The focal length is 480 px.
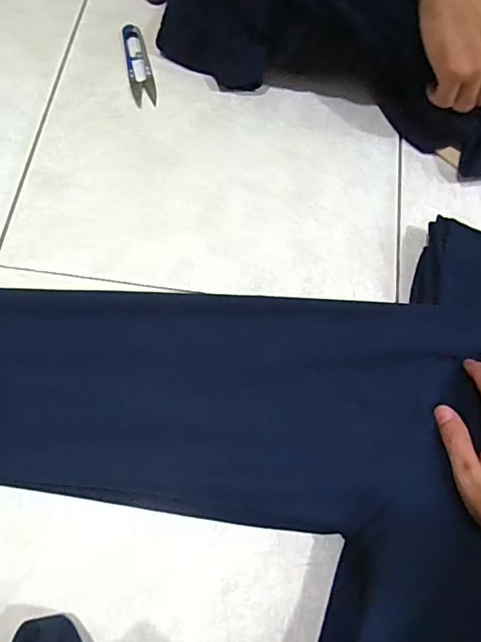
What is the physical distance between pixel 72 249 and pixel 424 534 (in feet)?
1.35

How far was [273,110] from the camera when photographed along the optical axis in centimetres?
55.2

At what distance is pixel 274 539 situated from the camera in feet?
1.31

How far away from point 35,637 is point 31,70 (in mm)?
575

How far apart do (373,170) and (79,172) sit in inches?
12.63

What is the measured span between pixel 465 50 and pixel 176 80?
309 mm

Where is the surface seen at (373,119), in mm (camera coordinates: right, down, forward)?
(151, -229, 552)

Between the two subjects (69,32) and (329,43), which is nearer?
(329,43)

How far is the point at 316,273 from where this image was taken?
1.587ft

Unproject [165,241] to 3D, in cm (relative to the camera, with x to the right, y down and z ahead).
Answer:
(-7.7, -8.1, 49.4)

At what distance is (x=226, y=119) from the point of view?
1.802ft

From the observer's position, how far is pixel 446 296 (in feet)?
1.50

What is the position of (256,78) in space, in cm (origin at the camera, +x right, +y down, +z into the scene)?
(1.8, -28.1, 56.0)

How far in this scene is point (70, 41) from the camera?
586 millimetres

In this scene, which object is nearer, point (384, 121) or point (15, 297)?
point (15, 297)

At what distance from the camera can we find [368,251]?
496mm

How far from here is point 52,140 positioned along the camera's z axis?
1.742 ft

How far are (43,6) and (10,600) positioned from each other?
658mm

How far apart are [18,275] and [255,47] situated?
1.178ft

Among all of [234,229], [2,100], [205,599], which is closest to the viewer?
[205,599]

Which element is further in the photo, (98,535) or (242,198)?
(242,198)

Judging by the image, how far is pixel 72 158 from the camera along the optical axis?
1.721 ft

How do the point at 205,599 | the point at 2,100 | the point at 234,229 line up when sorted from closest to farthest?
the point at 205,599
the point at 234,229
the point at 2,100
